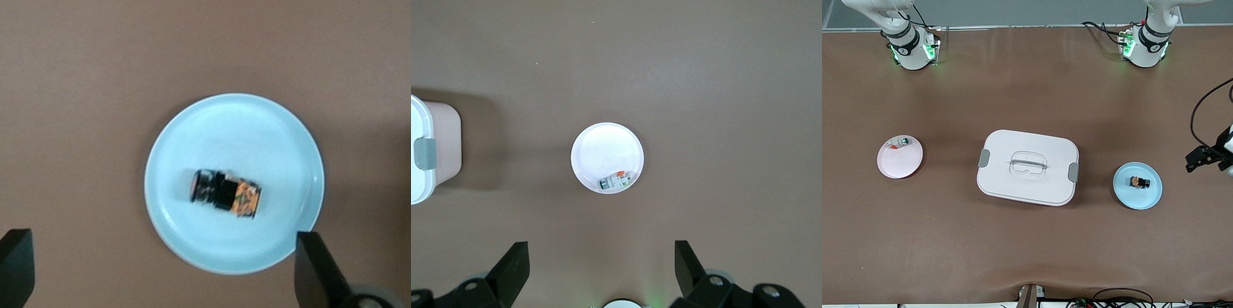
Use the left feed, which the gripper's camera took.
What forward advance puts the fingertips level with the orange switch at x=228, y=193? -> The orange switch at x=228, y=193: 27.8 centimeters.
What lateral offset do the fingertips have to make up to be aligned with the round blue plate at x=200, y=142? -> Estimate: 1.9 centimeters to the right.
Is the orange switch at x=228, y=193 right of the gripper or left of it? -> My answer: right.
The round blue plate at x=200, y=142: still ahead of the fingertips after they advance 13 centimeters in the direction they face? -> Yes
